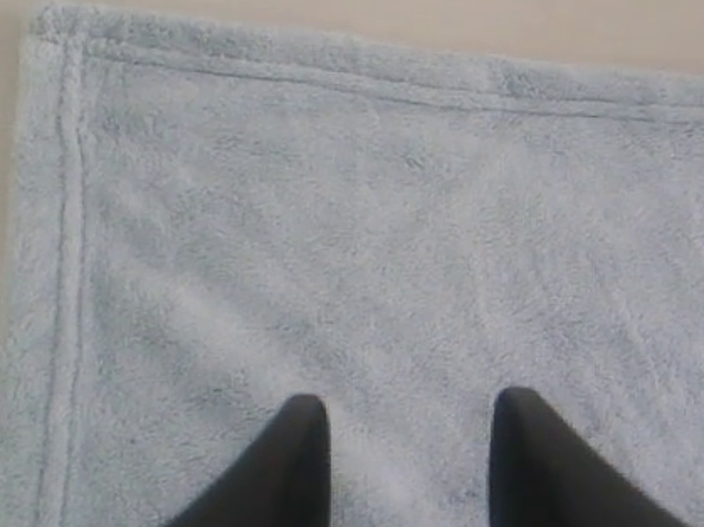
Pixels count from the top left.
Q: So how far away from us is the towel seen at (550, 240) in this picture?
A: About 0.309 metres.
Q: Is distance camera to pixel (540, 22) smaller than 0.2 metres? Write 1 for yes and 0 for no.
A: 0
